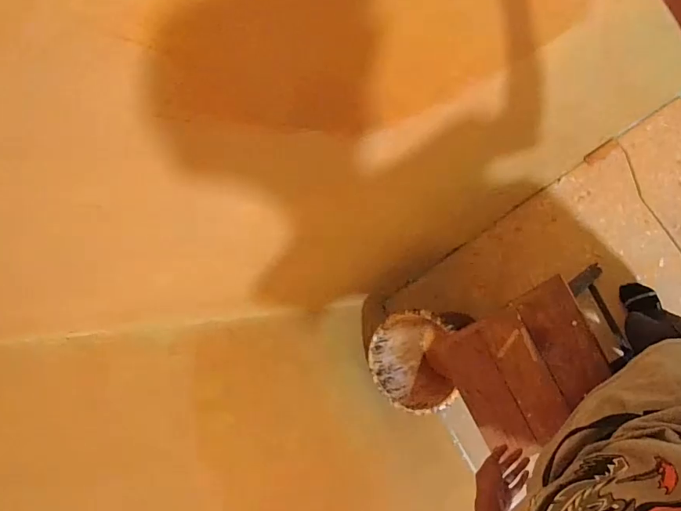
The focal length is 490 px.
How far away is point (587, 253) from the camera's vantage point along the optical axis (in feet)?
4.21

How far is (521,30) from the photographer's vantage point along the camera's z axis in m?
0.59

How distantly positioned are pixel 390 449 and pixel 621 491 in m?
0.92

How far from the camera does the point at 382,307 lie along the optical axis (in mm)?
1711

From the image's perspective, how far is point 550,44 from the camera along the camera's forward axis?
26.60 inches

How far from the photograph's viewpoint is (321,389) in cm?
112.7

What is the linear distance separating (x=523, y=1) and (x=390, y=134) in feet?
0.96

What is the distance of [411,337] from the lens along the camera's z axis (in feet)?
4.94

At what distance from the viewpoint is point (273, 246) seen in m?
0.95

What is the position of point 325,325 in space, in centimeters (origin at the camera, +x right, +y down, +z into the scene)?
(-4.5, 19.8, 138.2)

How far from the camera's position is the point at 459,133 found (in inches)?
33.27

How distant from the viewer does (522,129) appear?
0.96 meters

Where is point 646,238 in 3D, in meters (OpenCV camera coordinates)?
(0.852, -0.055, 1.168)

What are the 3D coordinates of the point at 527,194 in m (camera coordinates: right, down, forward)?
(0.550, -0.185, 1.358)
